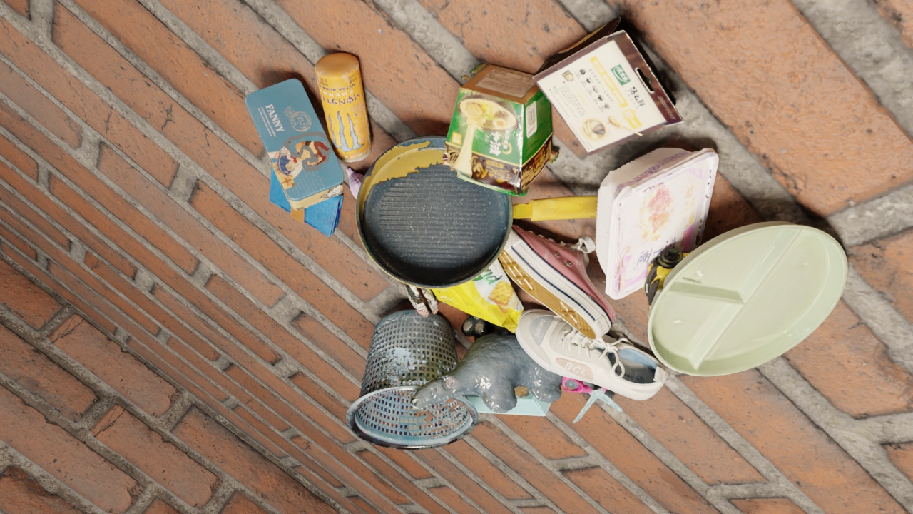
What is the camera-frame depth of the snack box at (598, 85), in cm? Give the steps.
Edge pixels: (575, 41), (635, 137)
Physical size across the view ≈ 11.8 cm
Size in pixels = sqrt((635 - 575)^2 + (137 - 41)^2) = 113 px
Focal length ≈ 650 px
Distance = focal length * physical size / size in pixels = 650 * 11.8 / 113 = 67.9 cm
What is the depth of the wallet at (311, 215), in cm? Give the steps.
Edge pixels: (269, 192), (339, 218)
Physical size across the view ≈ 13.0 cm
Size in pixels = sqrt((339 - 269)^2 + (218 - 192)^2) = 75 px
Distance = focal length * physical size / size in pixels = 650 * 13.0 / 75 = 112.7 cm
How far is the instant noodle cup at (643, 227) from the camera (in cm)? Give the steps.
Edge pixels: (640, 156), (639, 289)
Physical size across the view ≈ 15.1 cm
Size in pixels = sqrt((640 - 639)^2 + (289 - 156)^2) = 133 px
Distance = focal length * physical size / size in pixels = 650 * 15.1 / 133 = 73.8 cm
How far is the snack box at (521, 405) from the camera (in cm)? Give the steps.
Edge pixels: (467, 399), (551, 404)
Physical size across the view ≈ 15.8 cm
Size in pixels = sqrt((551 - 467)^2 + (404 - 399)^2) = 84 px
Distance = focal length * physical size / size in pixels = 650 * 15.8 / 84 = 122.3 cm
